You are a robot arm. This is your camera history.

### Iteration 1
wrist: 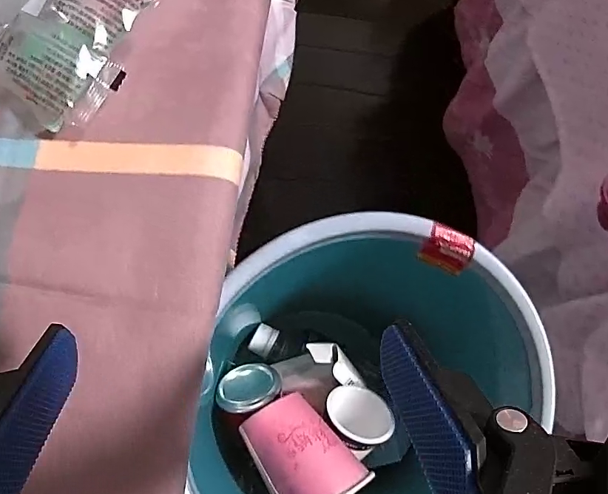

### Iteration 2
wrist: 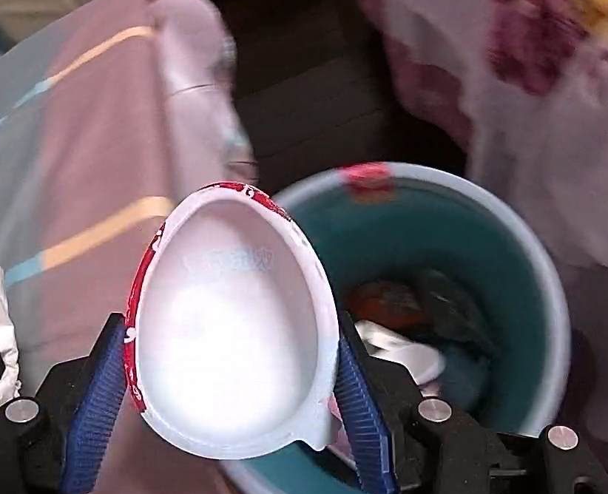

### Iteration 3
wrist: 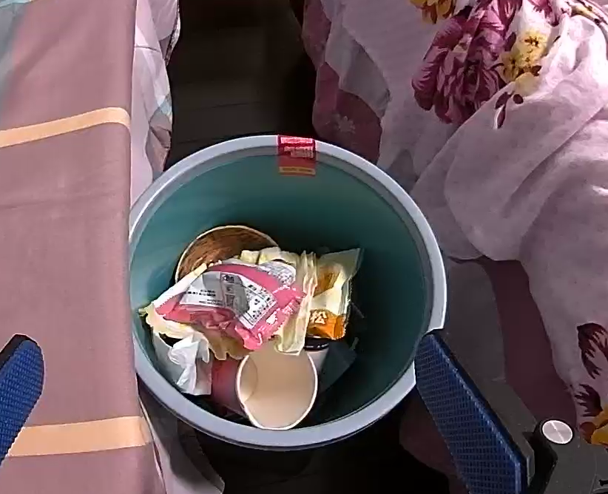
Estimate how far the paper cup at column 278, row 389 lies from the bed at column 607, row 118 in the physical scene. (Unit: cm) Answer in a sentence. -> The straight-line distance between the bed at column 607, row 118 and the paper cup at column 278, row 389 is 32.1 cm.
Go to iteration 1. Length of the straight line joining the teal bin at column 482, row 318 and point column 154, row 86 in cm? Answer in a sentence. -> The distance of the teal bin at column 482, row 318 from point column 154, row 86 is about 25.0 cm.
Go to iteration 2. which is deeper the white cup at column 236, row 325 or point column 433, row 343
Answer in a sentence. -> Of the white cup at column 236, row 325 and point column 433, row 343, the one sitting further away is point column 433, row 343.
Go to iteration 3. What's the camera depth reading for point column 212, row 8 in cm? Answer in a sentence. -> The camera sees point column 212, row 8 at a depth of 119.2 cm.
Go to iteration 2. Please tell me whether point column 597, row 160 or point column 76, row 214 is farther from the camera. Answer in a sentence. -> In terms of distance to the camera, between point column 597, row 160 and point column 76, row 214 the larger belongs to point column 76, row 214.
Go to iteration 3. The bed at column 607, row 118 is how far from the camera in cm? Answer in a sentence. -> The bed at column 607, row 118 is at a depth of 25.9 cm.
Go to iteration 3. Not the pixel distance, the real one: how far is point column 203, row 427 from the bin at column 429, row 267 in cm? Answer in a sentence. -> The estimated distance from the bin at column 429, row 267 to point column 203, row 427 is 19.2 cm.
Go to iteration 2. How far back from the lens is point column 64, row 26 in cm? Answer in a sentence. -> Seen from the camera, point column 64, row 26 lies at a depth of 42.5 cm.
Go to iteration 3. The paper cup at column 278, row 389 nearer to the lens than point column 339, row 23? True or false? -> True.
